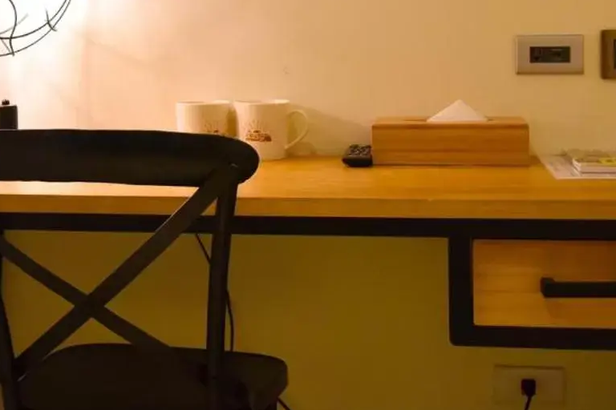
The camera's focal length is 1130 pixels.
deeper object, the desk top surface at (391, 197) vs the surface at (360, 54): The surface at (360, 54).
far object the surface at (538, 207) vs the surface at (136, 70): The surface at (136, 70).
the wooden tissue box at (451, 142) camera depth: 1.60 meters.
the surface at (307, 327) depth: 1.73 meters.
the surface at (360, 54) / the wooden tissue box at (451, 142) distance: 0.22 meters.
